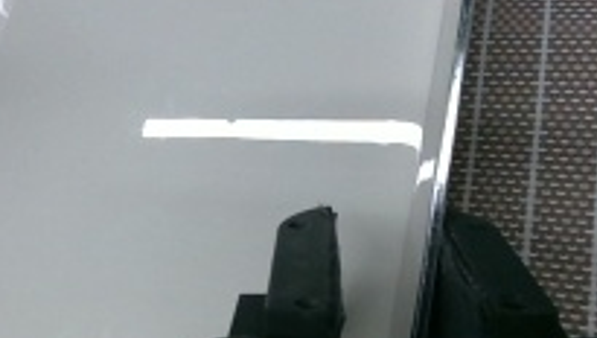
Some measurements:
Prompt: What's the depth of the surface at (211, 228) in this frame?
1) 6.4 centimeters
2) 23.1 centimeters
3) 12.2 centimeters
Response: 3) 12.2 centimeters

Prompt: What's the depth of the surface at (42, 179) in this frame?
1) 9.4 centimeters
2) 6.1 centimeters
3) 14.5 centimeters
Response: 3) 14.5 centimeters

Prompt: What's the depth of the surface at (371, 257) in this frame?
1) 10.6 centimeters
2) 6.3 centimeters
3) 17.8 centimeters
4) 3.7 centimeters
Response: 1) 10.6 centimeters

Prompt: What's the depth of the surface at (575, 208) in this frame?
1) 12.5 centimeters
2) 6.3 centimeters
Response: 1) 12.5 centimeters

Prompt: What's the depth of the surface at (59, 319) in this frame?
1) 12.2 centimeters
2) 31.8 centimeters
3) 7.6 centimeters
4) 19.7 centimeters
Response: 1) 12.2 centimeters

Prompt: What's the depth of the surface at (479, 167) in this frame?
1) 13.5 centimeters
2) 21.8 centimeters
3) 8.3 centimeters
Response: 1) 13.5 centimeters

